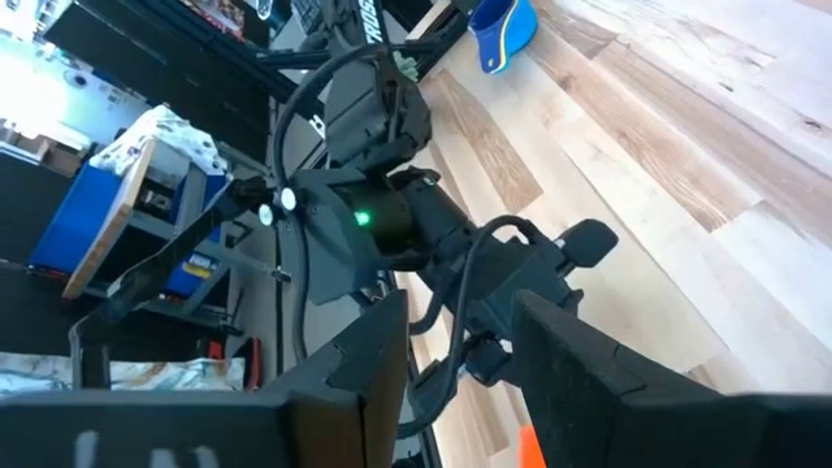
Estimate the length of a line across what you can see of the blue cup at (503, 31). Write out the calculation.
Real span ≈ 8.2 cm
Edge pixels: (477, 40), (535, 21)
Span in pixels = sqrt((535 - 477)^2 + (40 - 21)^2) = 61 px
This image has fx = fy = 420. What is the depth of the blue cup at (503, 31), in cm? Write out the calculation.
Depth = focal length * real span / span in pixels = 420 * 8.2 / 61 = 56.5 cm
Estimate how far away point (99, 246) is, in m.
2.631
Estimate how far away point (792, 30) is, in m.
0.352
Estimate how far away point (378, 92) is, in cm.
28.4
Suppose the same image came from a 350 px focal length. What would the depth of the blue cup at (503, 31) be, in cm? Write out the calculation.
Depth = focal length * real span / span in pixels = 350 * 8.2 / 61 = 47.0 cm
